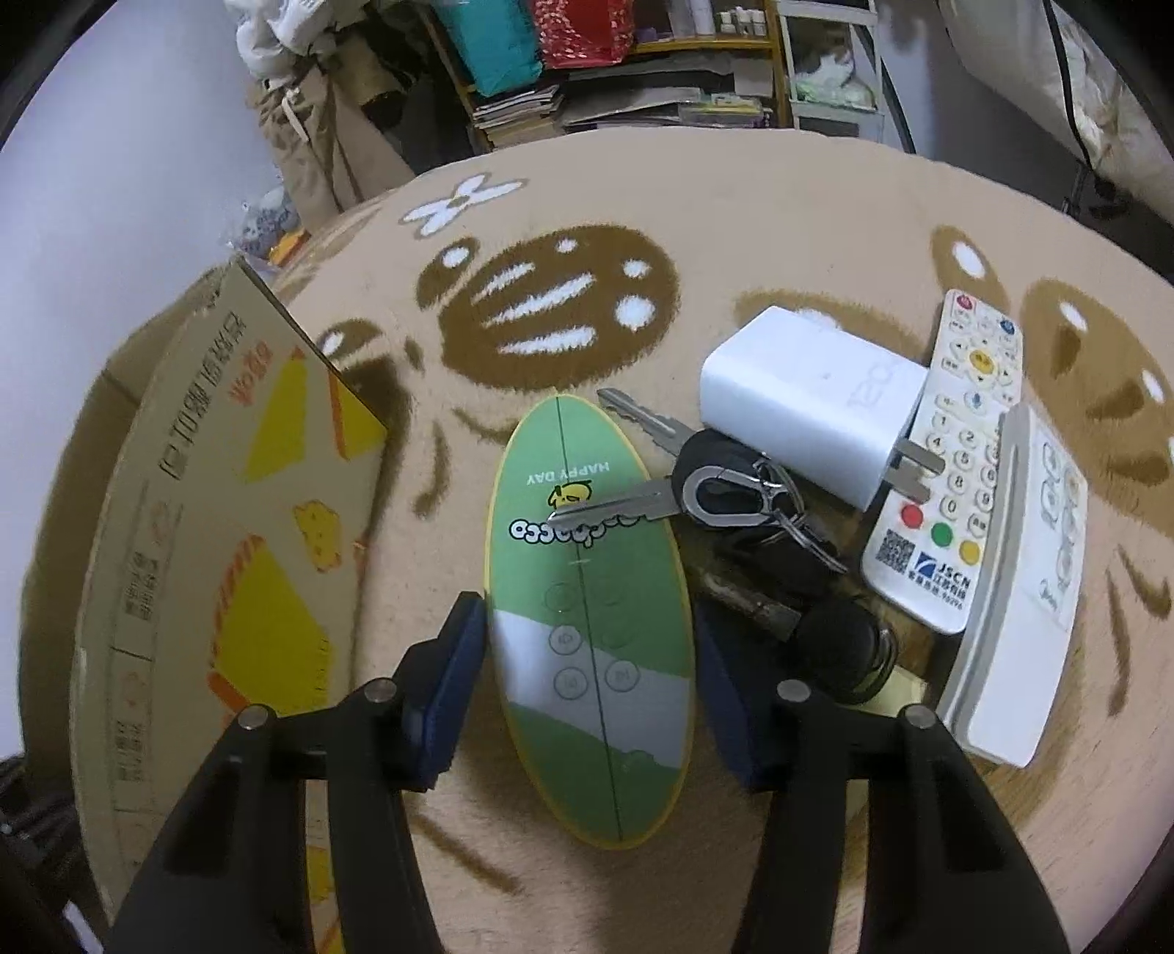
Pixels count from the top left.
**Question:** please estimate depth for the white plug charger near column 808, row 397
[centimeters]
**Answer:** roughly 11.0 centimeters

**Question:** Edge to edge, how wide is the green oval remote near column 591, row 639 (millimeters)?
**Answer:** roughly 53 millimeters

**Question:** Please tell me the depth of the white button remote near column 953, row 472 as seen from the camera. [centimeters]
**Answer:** roughly 10.5 centimeters

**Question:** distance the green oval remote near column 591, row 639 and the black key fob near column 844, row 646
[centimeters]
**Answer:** roughly 6.8 centimeters

